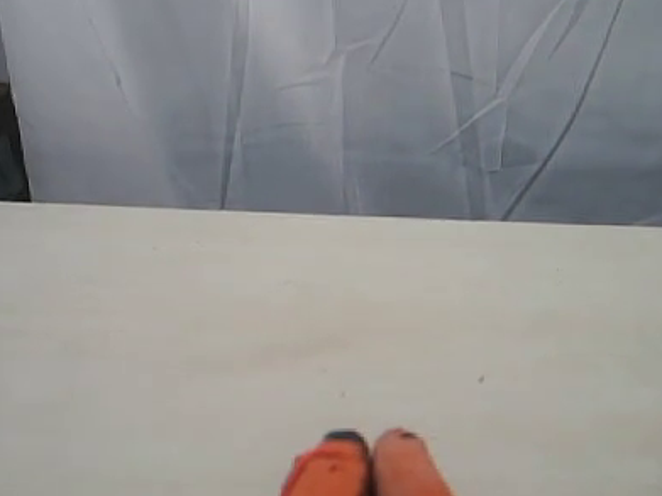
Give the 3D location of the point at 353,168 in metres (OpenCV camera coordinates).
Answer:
(0.022, -0.079, 0.824)

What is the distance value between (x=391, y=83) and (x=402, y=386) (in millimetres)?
391

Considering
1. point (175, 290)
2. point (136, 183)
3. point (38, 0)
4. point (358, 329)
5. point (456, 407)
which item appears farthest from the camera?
point (136, 183)

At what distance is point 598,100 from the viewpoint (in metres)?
0.783

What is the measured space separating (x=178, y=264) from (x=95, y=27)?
0.920 feet

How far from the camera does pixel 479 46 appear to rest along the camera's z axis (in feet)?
2.522

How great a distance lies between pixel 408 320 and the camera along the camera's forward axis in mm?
541

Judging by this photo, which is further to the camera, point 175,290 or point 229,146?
point 229,146

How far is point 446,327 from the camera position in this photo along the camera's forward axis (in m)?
0.533

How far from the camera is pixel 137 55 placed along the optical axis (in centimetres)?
77.3

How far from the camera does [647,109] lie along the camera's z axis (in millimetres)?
782

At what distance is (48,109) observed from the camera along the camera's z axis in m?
0.798

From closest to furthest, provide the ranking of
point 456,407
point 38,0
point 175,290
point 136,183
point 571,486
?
point 571,486 < point 456,407 < point 175,290 < point 38,0 < point 136,183

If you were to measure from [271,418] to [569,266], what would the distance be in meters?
0.279

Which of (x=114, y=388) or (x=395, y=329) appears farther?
(x=395, y=329)

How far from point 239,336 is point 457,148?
375 millimetres

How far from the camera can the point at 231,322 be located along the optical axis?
536 mm

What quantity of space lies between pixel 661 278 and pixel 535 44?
271 millimetres

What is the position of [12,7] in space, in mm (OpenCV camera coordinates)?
(-281, -212, 763)

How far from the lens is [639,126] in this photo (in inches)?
31.06

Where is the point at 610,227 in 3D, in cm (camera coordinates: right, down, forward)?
(22.9, -1.7, 67.7)

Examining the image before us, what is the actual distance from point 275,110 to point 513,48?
0.753 ft

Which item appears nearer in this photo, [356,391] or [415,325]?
[356,391]
